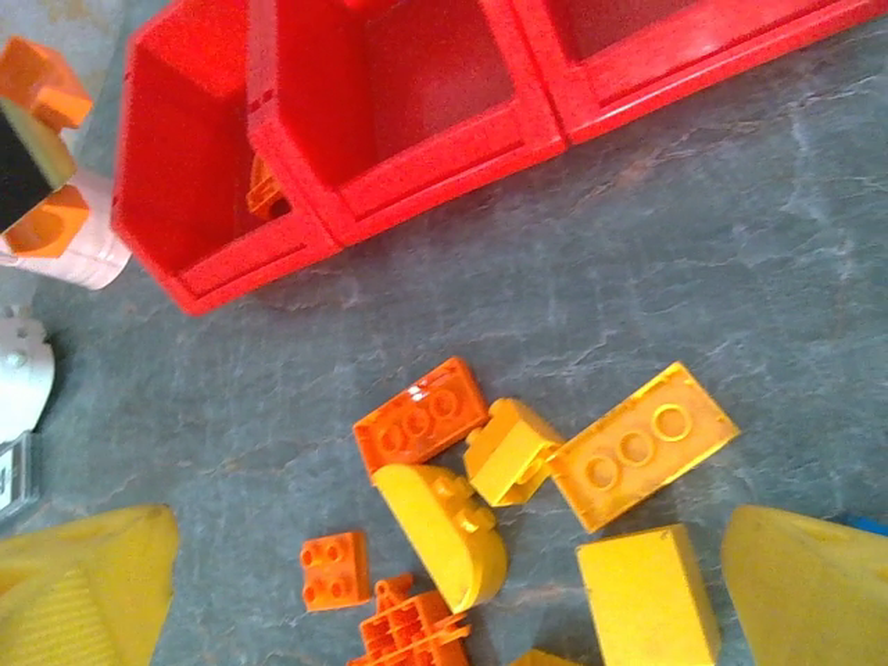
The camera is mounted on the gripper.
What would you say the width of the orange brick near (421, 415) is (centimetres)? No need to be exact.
3
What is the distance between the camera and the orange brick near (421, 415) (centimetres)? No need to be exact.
25
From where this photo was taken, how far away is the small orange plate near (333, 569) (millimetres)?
255
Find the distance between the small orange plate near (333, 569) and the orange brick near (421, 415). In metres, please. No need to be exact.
0.08
